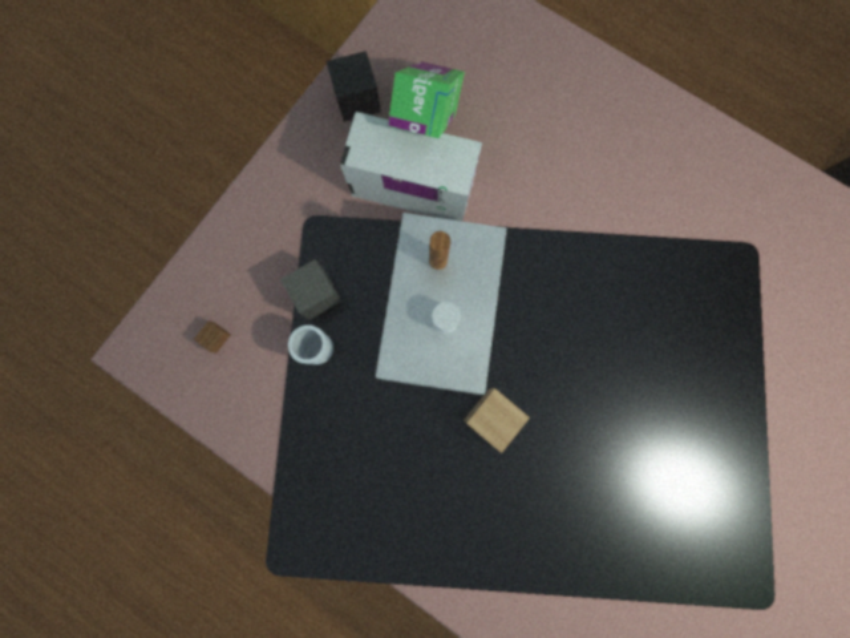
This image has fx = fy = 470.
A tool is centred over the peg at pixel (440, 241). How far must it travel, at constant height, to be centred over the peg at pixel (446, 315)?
0.049 m
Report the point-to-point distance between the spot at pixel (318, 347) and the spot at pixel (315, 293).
0.054 m
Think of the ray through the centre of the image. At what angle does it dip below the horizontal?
81 deg
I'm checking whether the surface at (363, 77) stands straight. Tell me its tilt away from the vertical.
90 deg
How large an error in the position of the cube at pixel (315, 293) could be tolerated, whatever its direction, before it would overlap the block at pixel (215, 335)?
0.068 m
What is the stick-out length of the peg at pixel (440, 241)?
0.051 m
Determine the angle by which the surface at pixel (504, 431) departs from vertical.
90 deg
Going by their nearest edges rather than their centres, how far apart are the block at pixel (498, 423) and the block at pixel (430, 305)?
0.006 m
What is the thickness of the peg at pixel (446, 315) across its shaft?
0.021 m
